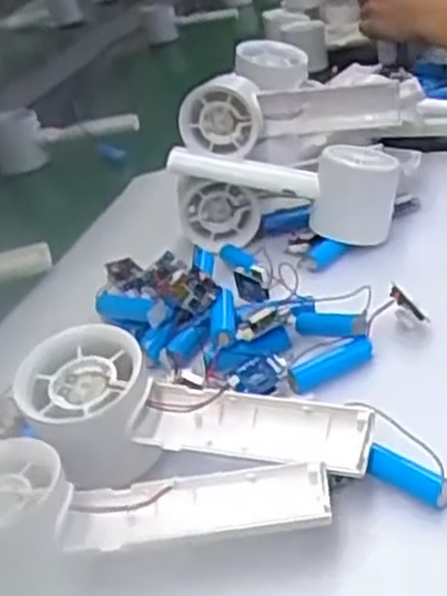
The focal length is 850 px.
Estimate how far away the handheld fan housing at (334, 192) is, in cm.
58.6
